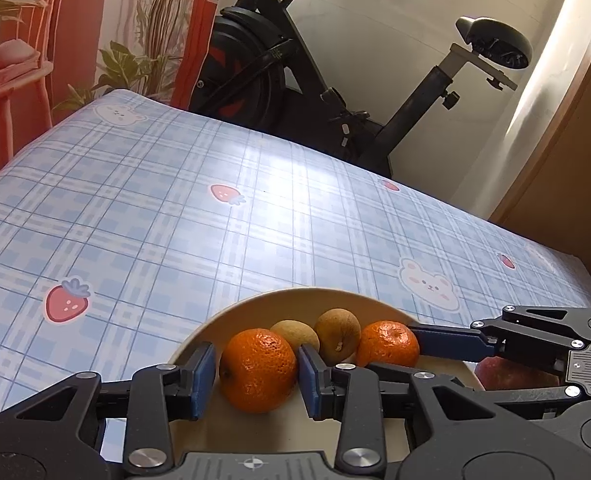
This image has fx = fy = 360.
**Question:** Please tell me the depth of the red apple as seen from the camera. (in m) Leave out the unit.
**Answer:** 0.182

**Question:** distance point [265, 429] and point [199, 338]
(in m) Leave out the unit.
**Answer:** 0.054

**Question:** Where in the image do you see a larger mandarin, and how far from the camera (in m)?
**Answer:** [258, 371], 0.139 m

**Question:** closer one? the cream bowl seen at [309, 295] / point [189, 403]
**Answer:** point [189, 403]

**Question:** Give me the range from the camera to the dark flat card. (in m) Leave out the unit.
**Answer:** Not found

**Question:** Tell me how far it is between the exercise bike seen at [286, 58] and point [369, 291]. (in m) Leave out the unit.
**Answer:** 0.916

